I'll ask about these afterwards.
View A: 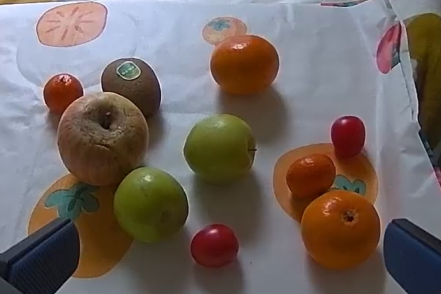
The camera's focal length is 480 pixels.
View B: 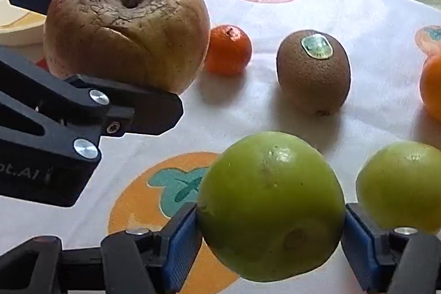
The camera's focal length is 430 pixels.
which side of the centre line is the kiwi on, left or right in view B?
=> right
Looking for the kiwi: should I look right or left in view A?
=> left
